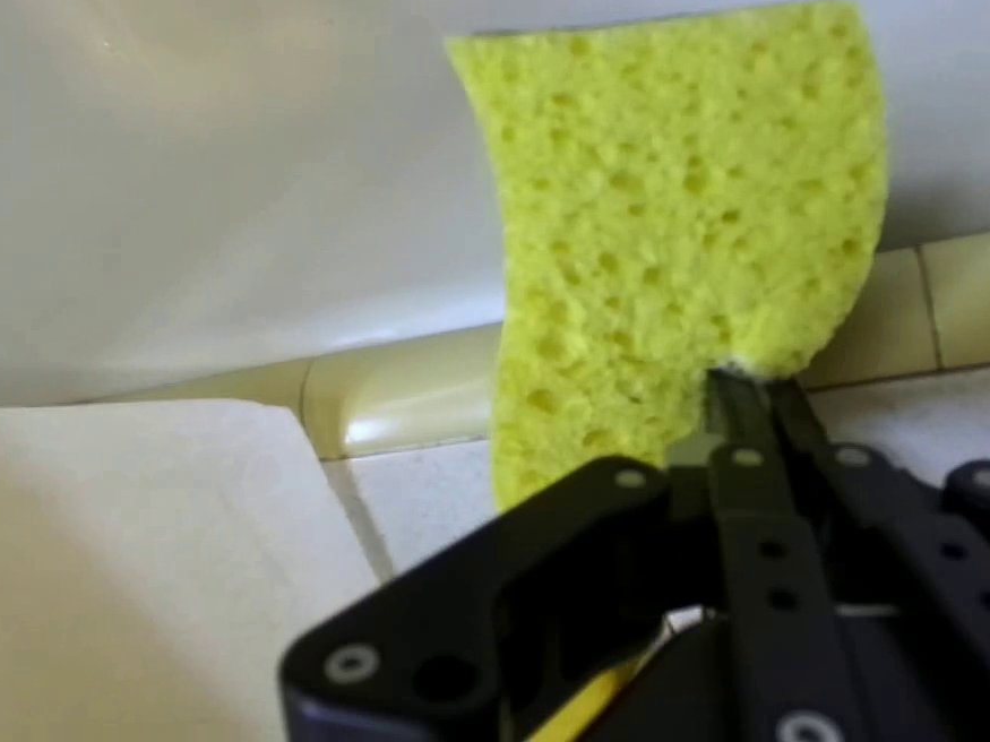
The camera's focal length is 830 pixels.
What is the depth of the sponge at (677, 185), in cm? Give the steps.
Actual span ~ 7.3 cm
Endpoints: (660, 20), (701, 417)
Span in the image = sqrt((701 - 660)**2 + (417 - 20)**2) = 399 px
Depth = focal length * actual span / span in the image = 830 * 7.3 / 399 = 15.2 cm
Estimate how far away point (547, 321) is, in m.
0.154
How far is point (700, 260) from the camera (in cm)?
14.9
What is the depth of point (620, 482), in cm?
11.8
